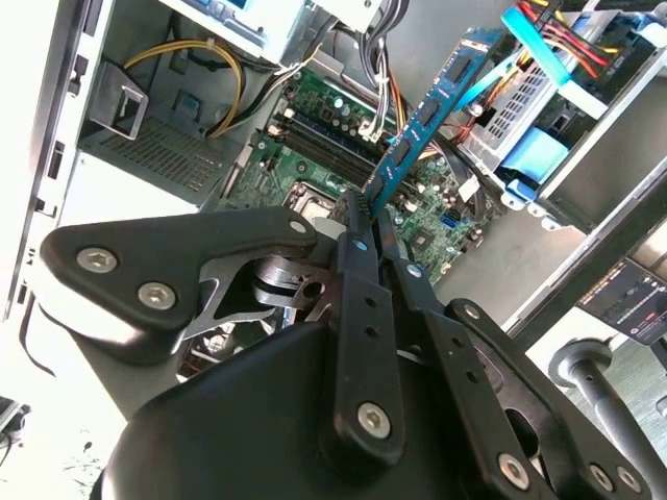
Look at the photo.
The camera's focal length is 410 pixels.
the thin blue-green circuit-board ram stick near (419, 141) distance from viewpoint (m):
0.16
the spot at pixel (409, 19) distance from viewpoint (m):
0.36
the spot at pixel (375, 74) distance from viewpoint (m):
0.32
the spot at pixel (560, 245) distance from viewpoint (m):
0.33
